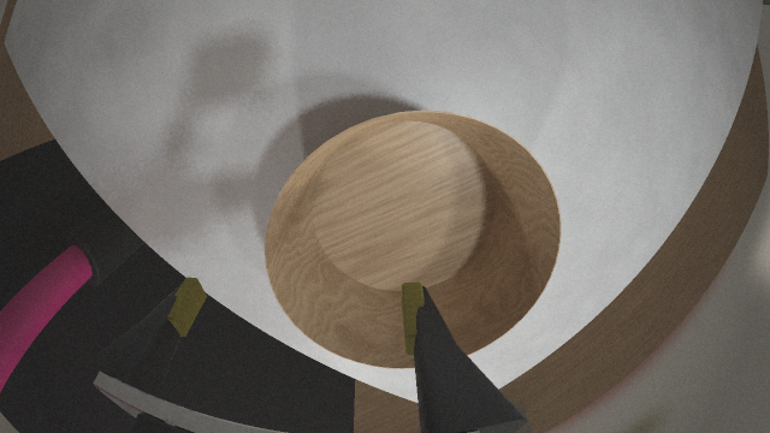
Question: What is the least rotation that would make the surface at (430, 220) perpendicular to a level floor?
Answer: 90 degrees.

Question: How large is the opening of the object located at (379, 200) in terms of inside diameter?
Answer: 7.0 inches.

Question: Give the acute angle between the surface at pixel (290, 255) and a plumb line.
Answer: 8 degrees.

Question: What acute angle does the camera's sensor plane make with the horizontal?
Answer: 24 degrees.

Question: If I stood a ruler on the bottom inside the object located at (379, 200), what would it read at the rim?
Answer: 3.3 inches.

